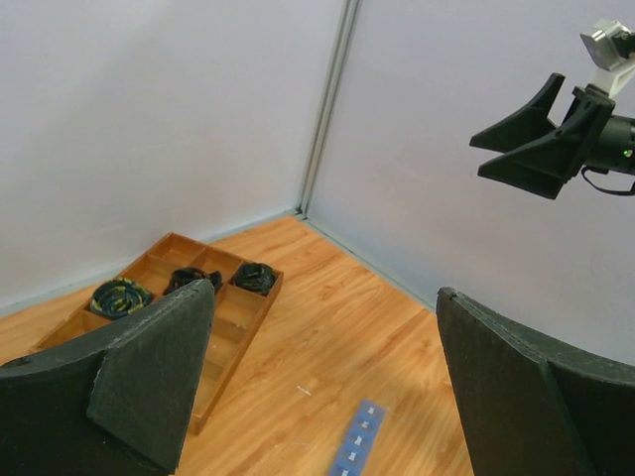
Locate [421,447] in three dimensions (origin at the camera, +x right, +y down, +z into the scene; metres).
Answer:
(0.152, 0.322, 0.600)

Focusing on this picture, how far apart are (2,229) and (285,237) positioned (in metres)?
0.56

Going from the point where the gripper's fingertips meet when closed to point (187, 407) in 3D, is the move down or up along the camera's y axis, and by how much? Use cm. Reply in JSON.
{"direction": "down", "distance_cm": 3.4}

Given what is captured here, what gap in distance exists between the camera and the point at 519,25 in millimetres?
696

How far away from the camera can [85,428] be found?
7.1cm

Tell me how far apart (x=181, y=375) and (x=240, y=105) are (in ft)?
2.55

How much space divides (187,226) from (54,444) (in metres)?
0.84

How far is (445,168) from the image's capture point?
86.2 cm

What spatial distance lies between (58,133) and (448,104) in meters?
0.72

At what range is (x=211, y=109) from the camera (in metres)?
0.76

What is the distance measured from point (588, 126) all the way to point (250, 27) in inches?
24.31

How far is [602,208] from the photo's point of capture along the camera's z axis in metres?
0.70

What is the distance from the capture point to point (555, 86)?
441 millimetres

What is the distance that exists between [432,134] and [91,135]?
2.175 feet

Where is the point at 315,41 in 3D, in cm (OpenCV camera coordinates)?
(-2.0, -45.5, 87.4)

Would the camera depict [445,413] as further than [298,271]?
No

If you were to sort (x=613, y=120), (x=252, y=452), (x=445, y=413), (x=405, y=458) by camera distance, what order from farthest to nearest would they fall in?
(x=445, y=413)
(x=405, y=458)
(x=252, y=452)
(x=613, y=120)

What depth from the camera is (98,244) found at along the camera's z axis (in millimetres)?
717

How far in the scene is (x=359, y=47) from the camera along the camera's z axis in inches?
35.65

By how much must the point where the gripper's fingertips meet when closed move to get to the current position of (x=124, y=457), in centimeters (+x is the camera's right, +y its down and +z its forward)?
(-4.4, 3.0, -6.4)

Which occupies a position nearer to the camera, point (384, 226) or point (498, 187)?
point (498, 187)

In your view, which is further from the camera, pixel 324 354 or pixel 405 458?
pixel 324 354

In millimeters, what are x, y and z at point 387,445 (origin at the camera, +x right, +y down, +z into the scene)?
(97, 312, 588)

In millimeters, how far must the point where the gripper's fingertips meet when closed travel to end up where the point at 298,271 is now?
743

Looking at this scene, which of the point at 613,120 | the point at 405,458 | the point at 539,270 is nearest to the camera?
the point at 613,120

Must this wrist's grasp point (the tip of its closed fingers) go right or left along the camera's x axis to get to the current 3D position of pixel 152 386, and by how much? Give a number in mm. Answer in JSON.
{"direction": "left", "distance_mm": 43}

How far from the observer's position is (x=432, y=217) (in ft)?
3.01
